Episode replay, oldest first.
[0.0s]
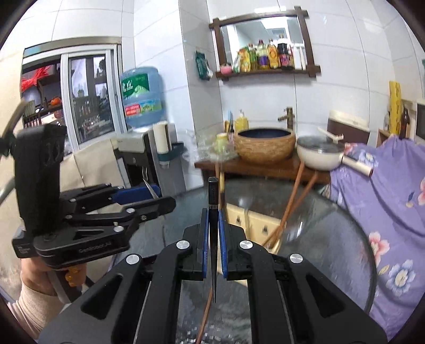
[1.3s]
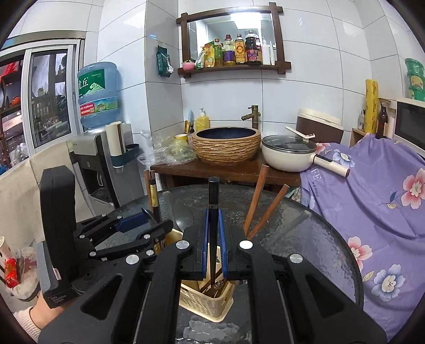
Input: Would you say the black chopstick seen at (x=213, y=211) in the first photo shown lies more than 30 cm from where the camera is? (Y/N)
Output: N
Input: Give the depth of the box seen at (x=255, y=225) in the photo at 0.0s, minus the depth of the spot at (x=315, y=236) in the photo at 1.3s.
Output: -6.4 cm
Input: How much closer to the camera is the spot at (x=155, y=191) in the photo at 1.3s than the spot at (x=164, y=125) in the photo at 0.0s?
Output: 63.2 cm
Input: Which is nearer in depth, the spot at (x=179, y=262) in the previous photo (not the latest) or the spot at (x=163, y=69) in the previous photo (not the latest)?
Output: The spot at (x=179, y=262) in the previous photo (not the latest)
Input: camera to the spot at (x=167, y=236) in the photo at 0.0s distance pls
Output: 47.1 cm
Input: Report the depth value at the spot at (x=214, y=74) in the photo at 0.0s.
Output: 112.9 cm
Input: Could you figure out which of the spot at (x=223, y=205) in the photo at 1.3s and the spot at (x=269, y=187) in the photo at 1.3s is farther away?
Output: The spot at (x=269, y=187) in the photo at 1.3s
